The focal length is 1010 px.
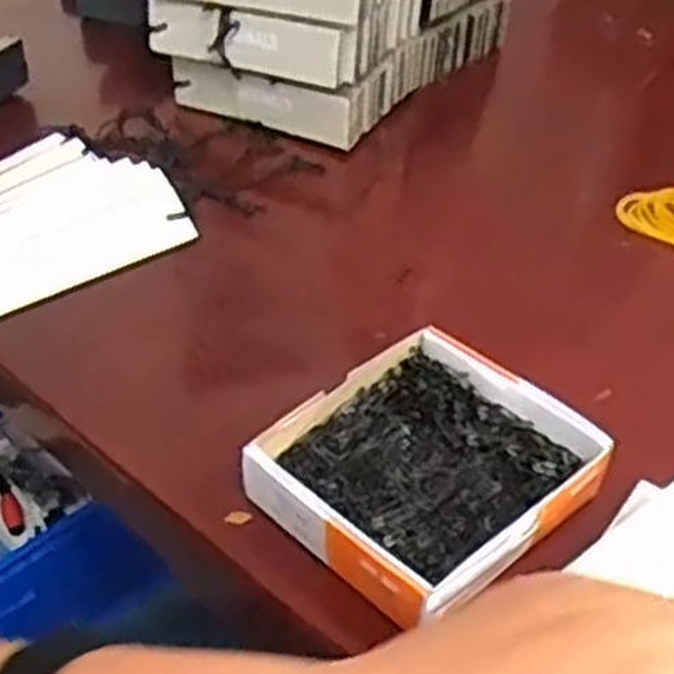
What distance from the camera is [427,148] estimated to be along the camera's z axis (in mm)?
709

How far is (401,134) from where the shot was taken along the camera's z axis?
0.679 m

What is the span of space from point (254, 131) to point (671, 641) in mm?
479

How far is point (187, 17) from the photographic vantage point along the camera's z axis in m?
0.609

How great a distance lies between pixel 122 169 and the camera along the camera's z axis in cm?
57.1

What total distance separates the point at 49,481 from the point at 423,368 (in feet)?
2.683

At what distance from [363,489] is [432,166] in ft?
1.209

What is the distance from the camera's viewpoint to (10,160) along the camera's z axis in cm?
58.4

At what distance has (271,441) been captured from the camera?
1.342ft

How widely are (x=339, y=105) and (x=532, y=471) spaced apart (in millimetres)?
270

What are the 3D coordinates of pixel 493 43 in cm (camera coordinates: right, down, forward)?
(10.2, -19.4, 71.2)

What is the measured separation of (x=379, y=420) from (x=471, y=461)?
0.042m

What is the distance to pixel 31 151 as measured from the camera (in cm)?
59.0

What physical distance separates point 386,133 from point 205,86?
0.117 metres

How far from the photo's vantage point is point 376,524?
0.392 metres

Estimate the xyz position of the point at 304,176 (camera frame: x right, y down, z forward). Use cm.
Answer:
(-2.0, -9.4, 60.6)

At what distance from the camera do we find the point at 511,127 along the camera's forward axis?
0.864 m

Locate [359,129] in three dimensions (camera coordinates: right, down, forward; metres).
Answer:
(0.012, -0.121, 0.613)
